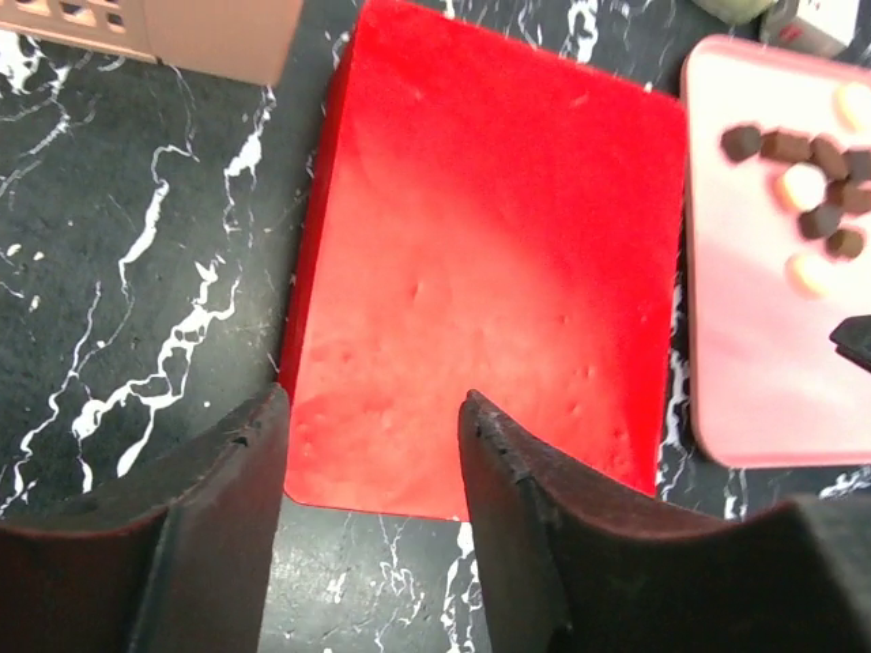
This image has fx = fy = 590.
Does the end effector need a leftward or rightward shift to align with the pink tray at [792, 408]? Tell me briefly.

Compared with the jaws, the pink tray at [792, 408] is off to the right.

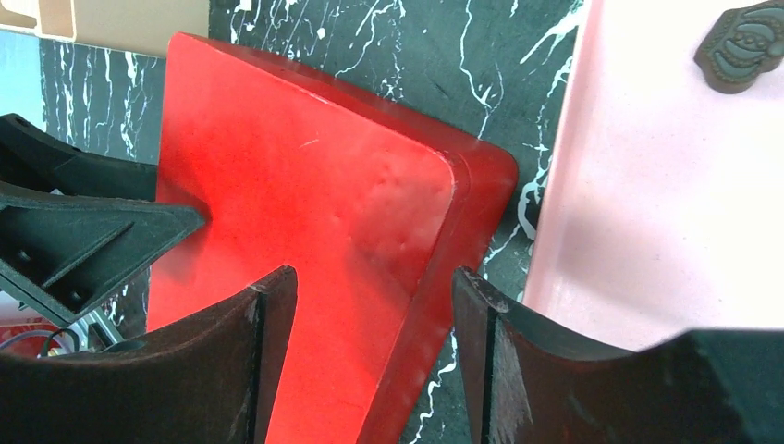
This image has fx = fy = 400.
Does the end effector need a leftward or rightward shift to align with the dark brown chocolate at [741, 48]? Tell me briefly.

Compared with the jaws, the dark brown chocolate at [741, 48] is off to the right.

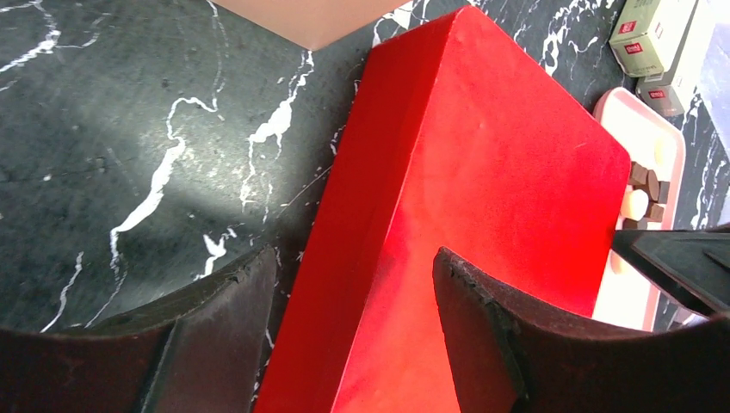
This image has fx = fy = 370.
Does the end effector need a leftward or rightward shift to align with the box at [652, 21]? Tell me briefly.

Compared with the jaws, the box at [652, 21] is off to the right.

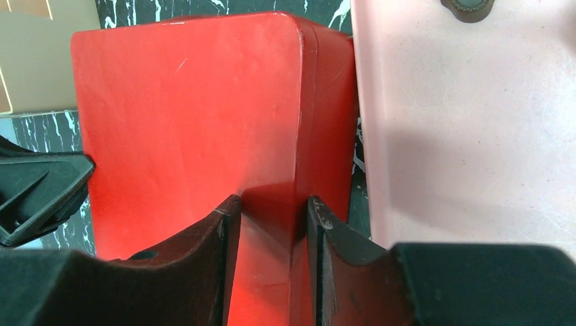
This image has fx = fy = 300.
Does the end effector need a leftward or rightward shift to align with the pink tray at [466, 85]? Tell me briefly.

Compared with the jaws, the pink tray at [466, 85] is off to the right.

